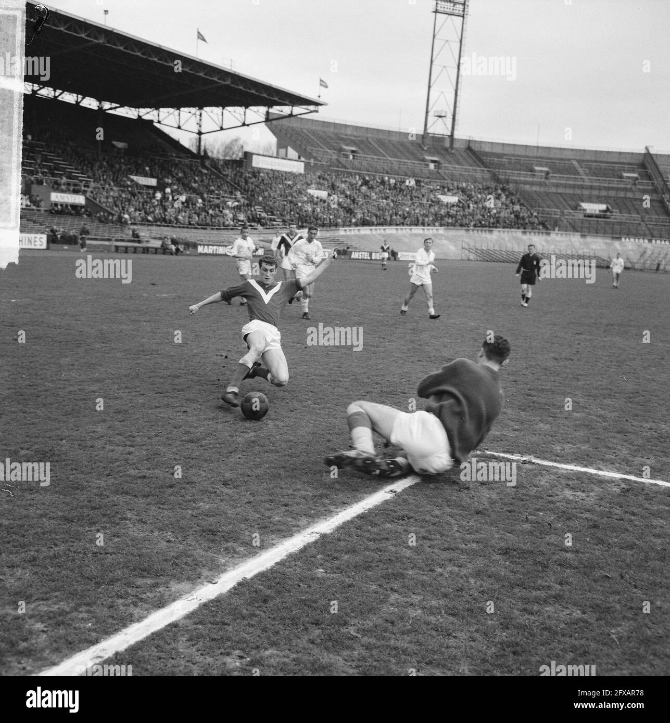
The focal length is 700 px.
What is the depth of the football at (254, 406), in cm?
719.9
